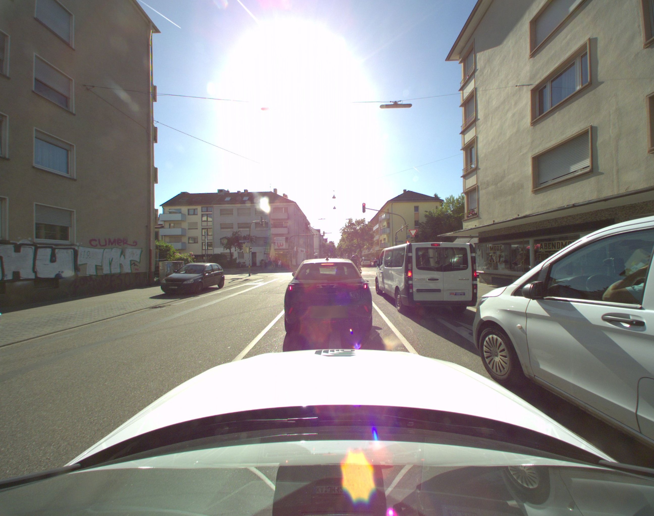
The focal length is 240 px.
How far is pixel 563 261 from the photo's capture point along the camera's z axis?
2279 mm

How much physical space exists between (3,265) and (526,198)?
1949 centimetres

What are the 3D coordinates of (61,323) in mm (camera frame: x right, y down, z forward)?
(-7003, 1726, 6353)

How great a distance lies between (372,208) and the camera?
22706 millimetres

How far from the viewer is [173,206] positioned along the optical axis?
4766 centimetres

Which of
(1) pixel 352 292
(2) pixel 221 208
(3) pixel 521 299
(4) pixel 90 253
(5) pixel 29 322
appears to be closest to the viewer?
(3) pixel 521 299

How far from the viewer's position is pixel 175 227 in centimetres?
4785

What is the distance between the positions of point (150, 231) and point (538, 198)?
64.1ft

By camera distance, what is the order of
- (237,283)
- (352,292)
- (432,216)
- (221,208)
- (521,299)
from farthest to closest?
(221,208) → (432,216) → (237,283) → (352,292) → (521,299)

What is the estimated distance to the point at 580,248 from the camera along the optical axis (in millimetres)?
2222

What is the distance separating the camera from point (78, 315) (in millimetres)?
7163

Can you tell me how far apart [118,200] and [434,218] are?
3864 cm

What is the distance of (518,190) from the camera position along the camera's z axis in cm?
1087

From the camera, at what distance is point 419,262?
6352 millimetres

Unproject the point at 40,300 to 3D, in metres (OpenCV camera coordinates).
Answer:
(-10.86, 1.61, 9.12)

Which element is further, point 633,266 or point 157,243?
point 157,243

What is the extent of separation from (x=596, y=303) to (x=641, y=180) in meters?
8.01

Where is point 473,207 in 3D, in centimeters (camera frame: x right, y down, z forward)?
(862, -295, 1483)

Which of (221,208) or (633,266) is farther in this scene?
(221,208)

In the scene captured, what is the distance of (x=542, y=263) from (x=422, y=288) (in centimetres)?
378

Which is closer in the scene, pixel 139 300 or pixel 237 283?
pixel 139 300

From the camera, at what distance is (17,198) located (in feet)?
27.8

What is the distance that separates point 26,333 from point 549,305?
31.4 ft
